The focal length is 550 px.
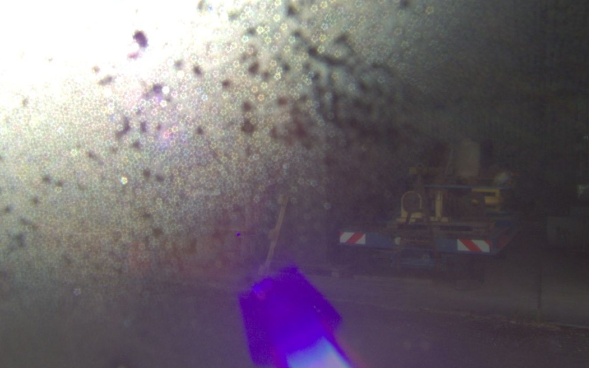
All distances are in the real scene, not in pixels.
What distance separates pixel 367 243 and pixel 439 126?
44.9 feet

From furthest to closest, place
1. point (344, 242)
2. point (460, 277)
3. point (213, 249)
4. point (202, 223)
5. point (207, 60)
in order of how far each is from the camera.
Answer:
point (207, 60), point (202, 223), point (213, 249), point (460, 277), point (344, 242)

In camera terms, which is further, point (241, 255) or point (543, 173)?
point (543, 173)

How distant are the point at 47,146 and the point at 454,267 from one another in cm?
1640

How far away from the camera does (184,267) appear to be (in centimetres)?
875

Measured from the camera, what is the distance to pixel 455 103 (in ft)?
66.6

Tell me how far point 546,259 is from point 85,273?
26.9 feet

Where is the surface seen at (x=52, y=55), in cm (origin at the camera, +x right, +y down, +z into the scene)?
(-737, -380, 1585)

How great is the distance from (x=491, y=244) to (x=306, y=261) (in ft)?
8.07

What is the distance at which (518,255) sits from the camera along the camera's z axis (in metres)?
11.5

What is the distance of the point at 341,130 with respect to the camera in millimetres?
9133

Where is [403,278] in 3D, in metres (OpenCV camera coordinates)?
(1.54, 1.32, 8.42)

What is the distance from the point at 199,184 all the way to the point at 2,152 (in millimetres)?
11981

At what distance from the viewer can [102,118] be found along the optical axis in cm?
2538

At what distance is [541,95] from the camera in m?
15.9

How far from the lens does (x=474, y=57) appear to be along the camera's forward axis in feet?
51.8

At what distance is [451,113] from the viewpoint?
2041 cm

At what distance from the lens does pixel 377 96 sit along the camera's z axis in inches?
786

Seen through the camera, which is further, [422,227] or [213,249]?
[213,249]

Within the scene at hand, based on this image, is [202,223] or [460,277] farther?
[202,223]

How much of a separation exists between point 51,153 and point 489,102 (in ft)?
51.6

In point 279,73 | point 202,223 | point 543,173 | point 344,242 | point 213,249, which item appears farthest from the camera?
point 543,173

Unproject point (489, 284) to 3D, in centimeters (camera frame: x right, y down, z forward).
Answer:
(257, 130, 799)
